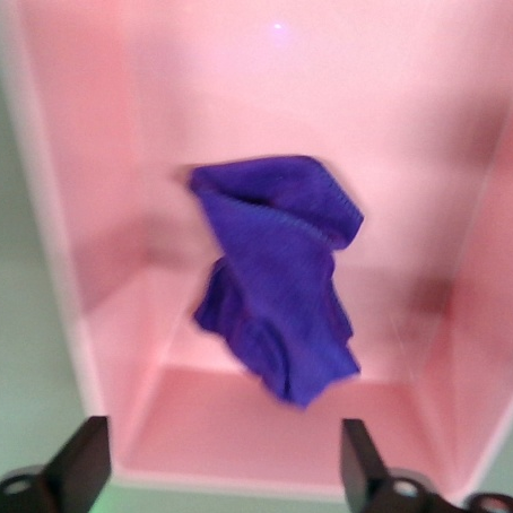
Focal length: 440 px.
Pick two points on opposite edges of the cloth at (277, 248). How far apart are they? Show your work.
True size ≈ 16.5 cm
Edges: (274, 156), (283, 401)
Apparent size = √((283 - 274)² + (401 - 156)²) = 245 px
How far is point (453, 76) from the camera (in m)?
0.24
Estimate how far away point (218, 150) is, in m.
0.27
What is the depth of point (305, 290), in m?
0.26
